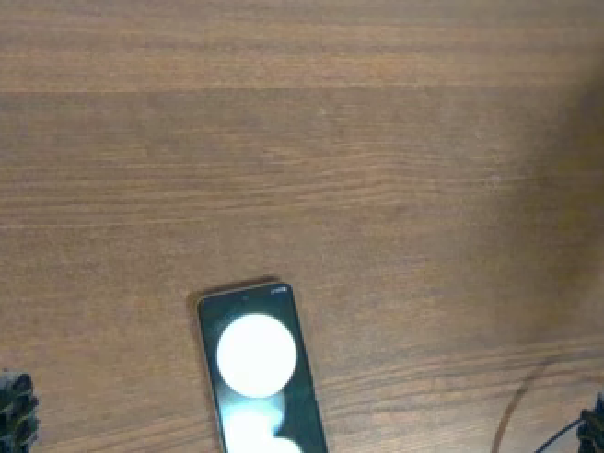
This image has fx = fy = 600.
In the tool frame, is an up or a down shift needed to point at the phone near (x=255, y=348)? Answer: In the tool frame, the vertical direction toward the phone near (x=255, y=348) is down.
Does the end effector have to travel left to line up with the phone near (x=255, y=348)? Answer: Yes.
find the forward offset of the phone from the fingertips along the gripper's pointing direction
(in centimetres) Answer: Along the tool axis, the phone sits beyond the tool tip by 26 centimeters.
